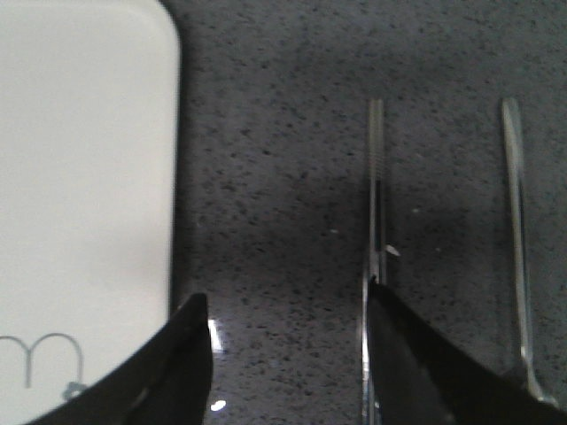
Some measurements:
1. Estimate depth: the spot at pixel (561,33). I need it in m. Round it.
0.22 m
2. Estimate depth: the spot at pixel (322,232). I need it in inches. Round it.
8 in
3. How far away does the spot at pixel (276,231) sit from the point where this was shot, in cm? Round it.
21 cm
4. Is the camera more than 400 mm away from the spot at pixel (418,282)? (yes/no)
No
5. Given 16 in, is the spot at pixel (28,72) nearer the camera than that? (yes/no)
Yes
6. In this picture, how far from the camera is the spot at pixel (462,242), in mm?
215 mm
